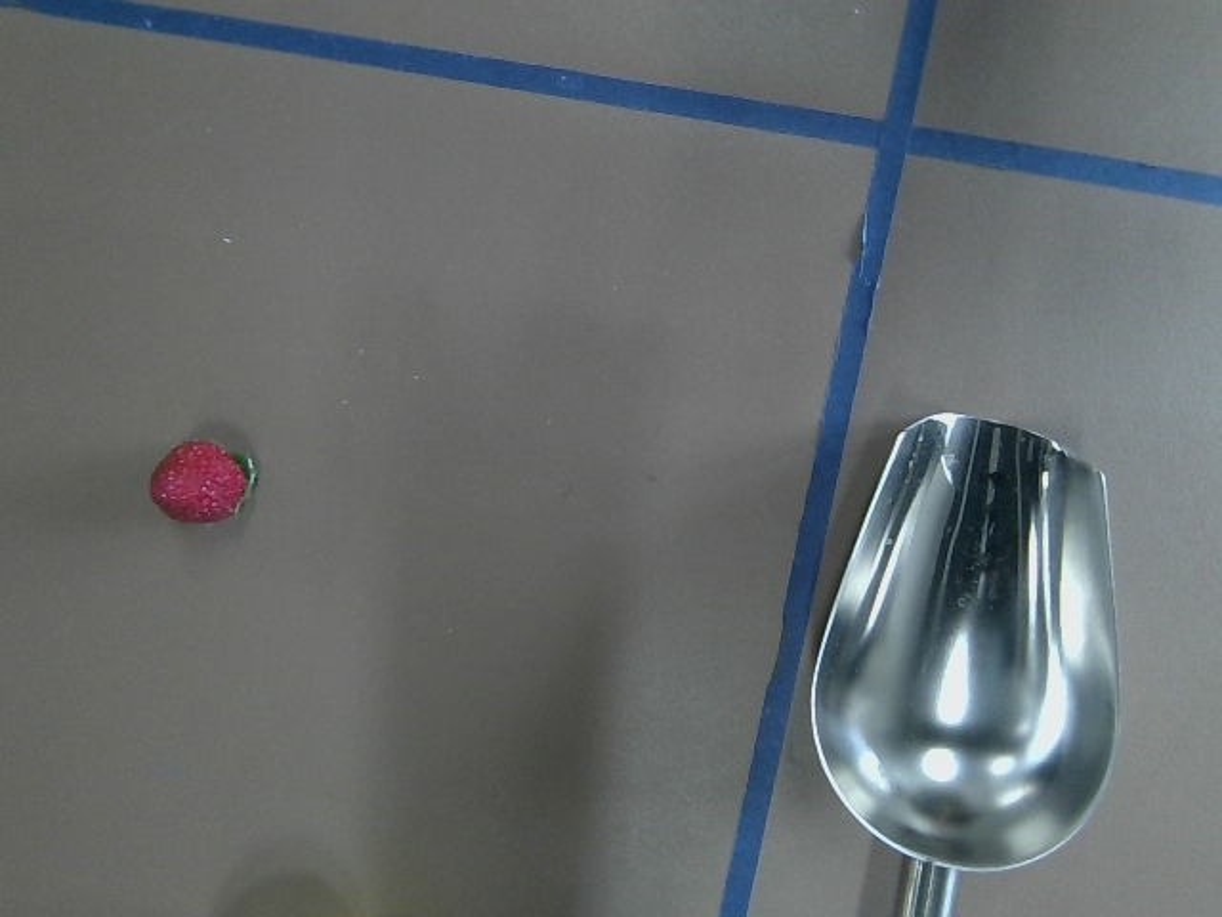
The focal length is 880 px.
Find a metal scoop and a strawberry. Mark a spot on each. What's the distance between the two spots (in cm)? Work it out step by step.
Metal scoop: pixel (965, 698), depth ≈ 30.1 cm
Strawberry: pixel (201, 482), depth ≈ 31.7 cm
Difference in the image plane ≈ 27.8 cm
Depth difference = 31.7 - 30.1 = 1.6 cm
Straight-line distance = sqrt(difference in the image plane^2 + depth difference^2) = sqrt(27.8^2 + 1.6^2) = 27.8 cm
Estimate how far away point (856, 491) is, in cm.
32.2
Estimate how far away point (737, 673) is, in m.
0.328
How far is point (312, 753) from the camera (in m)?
0.344
